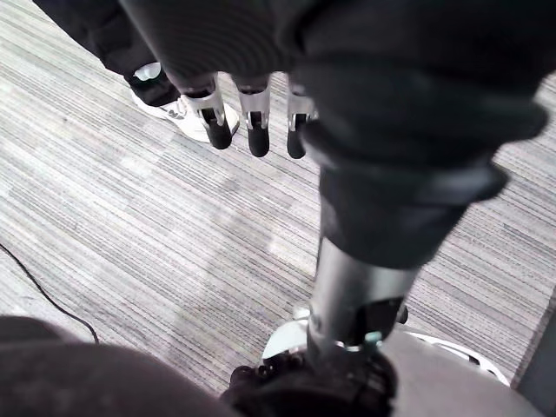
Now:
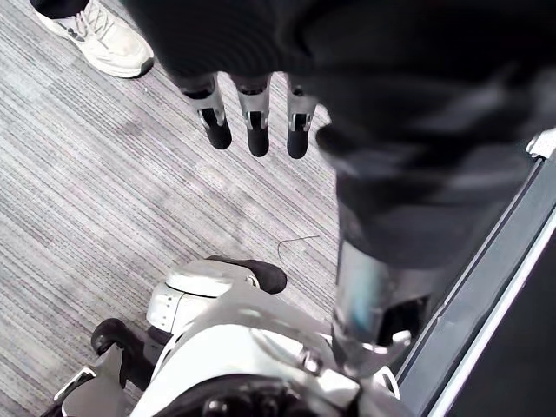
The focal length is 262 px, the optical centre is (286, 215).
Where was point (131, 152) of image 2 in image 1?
[233, 206]
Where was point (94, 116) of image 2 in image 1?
[197, 181]
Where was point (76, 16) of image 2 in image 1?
[177, 99]
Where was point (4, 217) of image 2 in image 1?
[139, 283]
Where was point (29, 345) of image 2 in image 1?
hidden
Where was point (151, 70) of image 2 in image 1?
[237, 130]
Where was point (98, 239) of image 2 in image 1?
[219, 290]
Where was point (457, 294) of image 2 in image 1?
out of view
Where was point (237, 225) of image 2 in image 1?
hidden
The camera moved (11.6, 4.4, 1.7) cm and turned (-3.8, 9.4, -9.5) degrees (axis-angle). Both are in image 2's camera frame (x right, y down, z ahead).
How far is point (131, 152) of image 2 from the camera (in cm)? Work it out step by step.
In image 1: (233, 206)
Lens distortion: small
Without the rotation = (233, 206) rotated by (3.8, -9.4, 9.5) degrees = (190, 175)
Parallax in x = 190 − 131 = 59 px
Pixels from centre = 190 − 286 = -96 px
Depth = (focal length × move right − pixels from centre × move ahead) ÷ parallax = (262 × 11.6 − (-96) × 1.7) ÷ 59 = (3039.2 − (-163.2)) ÷ 59 = 3202.4 ÷ 59 = 54.3 cm
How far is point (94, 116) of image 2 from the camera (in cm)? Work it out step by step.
In image 1: (197, 181)
Lens distortion: small
Without the rotation = (197, 181) rotated by (3.8, -9.4, 9.5) degrees = (154, 141)
Parallax in x = 154 − 94 = 60 px
Pixels from centre = 154 − 286 = -132 px
Depth = (focal length × move right − pixels from centre × move ahead) ÷ parallax = (262 × 11.6 − (-132) × 1.7) ÷ 60 = (3039.2 − (-224.4)) ÷ 60 = 3263.6 ÷ 60 = 54.4 cm
